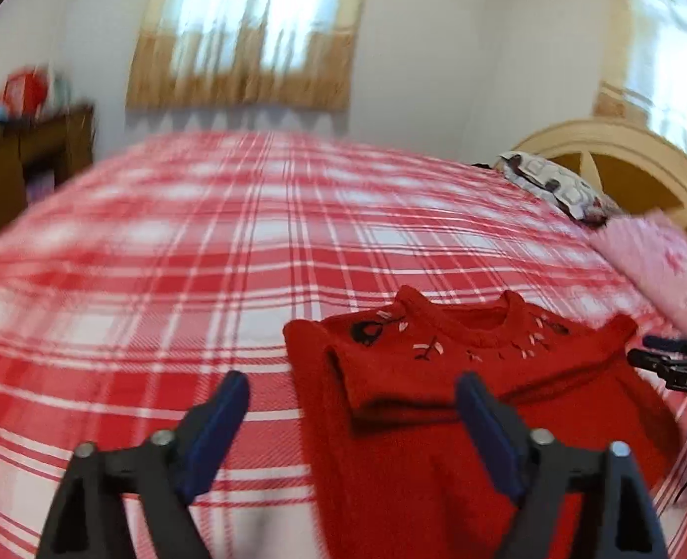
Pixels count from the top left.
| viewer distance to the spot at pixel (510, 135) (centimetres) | 162.7 |
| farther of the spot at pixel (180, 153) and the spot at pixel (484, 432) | spot at pixel (180, 153) |
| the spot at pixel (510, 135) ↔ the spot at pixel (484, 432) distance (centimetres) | 213.8 |
